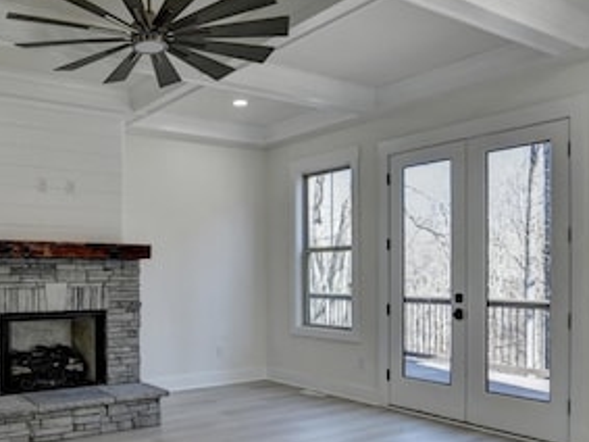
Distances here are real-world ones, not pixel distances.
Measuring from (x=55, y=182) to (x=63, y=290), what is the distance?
0.97 m

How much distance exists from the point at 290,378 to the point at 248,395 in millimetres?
810

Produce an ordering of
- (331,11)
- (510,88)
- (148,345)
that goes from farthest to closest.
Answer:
(148,345)
(510,88)
(331,11)

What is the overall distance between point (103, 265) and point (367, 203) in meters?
2.65

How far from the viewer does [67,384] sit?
5095mm

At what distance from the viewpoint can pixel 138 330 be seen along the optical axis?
18.0 feet

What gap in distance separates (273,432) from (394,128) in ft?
9.87

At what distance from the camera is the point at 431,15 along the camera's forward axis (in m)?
4.32

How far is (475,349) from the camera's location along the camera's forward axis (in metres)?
5.22

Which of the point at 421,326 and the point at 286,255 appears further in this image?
the point at 286,255

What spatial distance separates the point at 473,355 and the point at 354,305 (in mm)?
1384

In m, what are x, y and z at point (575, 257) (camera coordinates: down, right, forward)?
(0.29, 1.95, 4.70)

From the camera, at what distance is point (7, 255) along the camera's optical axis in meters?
4.67

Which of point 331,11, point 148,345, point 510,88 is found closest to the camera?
point 331,11

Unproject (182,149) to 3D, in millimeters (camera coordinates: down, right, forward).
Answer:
(-775, -1274, 6732)

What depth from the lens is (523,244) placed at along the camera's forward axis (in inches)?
199

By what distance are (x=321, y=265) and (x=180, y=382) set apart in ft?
6.61

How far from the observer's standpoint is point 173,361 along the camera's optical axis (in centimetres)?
643

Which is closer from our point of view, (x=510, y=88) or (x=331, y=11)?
(x=331, y=11)

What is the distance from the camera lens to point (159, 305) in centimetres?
638

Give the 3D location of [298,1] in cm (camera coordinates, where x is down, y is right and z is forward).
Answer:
(-129, -1, 384)

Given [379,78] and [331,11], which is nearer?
[331,11]

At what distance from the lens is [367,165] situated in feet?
20.5
